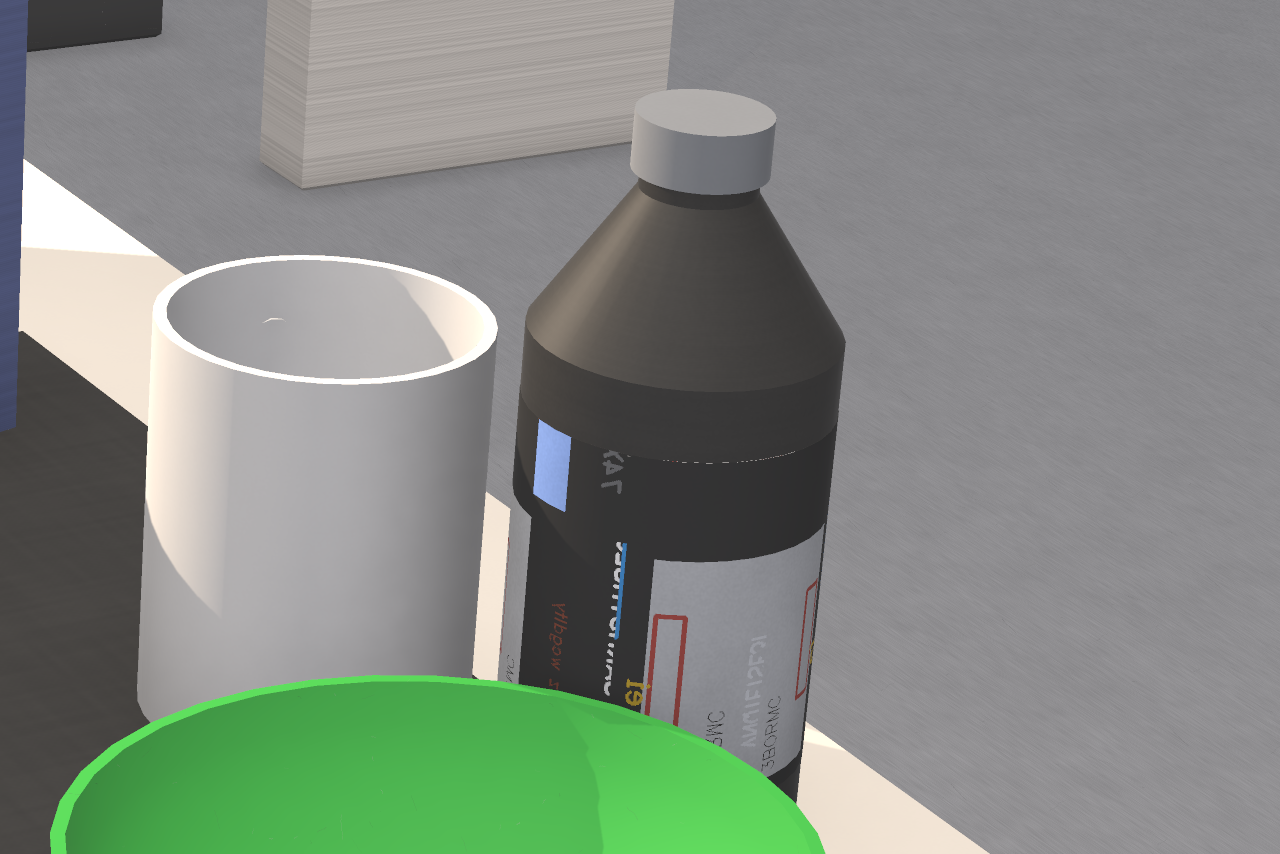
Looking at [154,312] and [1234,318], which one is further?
[1234,318]

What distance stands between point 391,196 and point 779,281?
2.866 m

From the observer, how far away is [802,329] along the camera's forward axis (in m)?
0.948

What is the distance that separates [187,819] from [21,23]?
0.893 ft

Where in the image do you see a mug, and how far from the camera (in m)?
(312,477), 0.977 m

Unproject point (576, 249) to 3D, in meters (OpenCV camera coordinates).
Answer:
(-0.053, -0.147, 3.717)

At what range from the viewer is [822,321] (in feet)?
3.137

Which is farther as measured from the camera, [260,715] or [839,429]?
[839,429]

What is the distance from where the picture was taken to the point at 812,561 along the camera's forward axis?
971 millimetres

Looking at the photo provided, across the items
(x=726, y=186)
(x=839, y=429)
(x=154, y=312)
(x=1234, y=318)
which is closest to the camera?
(x=726, y=186)

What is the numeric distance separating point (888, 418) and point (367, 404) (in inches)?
97.48

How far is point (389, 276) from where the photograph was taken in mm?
1035

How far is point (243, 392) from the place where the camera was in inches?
38.28

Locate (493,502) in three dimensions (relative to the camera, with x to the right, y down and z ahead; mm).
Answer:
(-38, 19, 1155)

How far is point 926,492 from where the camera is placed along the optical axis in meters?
3.310

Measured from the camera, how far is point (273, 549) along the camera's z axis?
0.984 metres

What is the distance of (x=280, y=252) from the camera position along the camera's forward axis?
3.655 metres

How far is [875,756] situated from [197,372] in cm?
195.8
